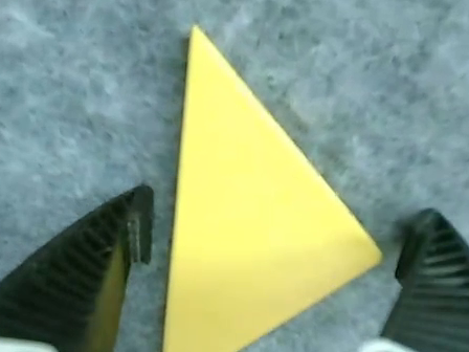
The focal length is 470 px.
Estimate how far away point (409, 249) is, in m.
0.10
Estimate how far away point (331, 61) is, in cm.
10.3
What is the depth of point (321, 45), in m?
0.10
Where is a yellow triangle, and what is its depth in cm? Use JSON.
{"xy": [267, 241], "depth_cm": 10.9}
